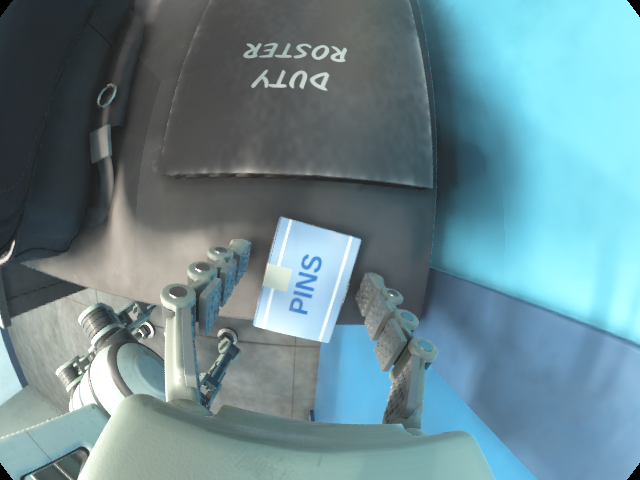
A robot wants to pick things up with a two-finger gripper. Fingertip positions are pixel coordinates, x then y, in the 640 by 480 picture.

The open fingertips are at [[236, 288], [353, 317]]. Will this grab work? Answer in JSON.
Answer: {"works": true}

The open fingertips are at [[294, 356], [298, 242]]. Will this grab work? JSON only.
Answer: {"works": false, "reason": "finger_hits_object"}

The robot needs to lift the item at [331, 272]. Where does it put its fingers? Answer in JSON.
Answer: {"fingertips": [[254, 261], [353, 286]]}

